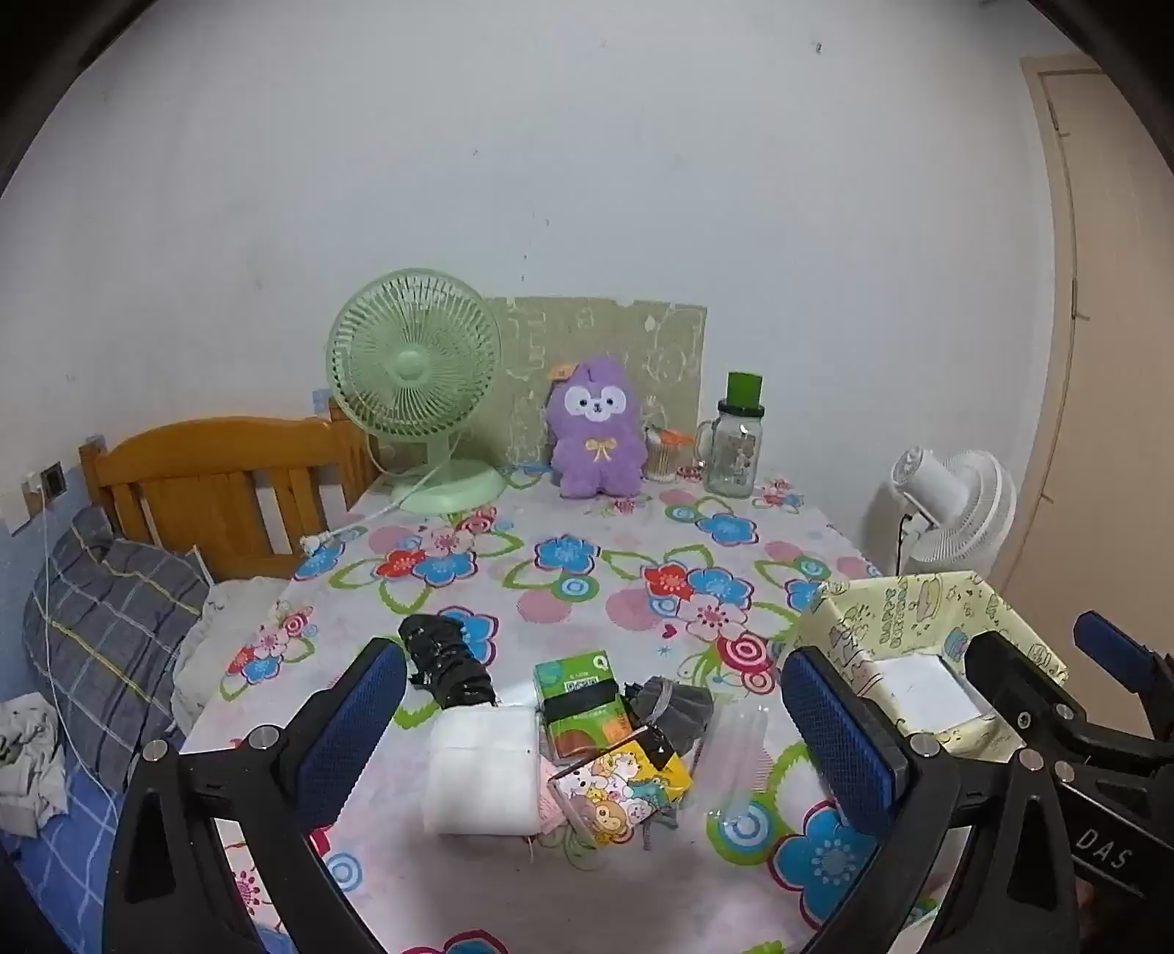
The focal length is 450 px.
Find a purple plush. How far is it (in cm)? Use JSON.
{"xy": [593, 412], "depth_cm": 65.1}
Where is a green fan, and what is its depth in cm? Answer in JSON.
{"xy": [413, 349], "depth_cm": 46.5}
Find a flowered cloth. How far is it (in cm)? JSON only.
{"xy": [695, 588], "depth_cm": 46.5}
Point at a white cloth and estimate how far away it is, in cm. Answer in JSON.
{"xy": [238, 607], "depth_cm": 50.2}
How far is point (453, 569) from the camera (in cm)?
48.6
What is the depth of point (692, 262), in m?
0.65
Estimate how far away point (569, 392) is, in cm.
66.6
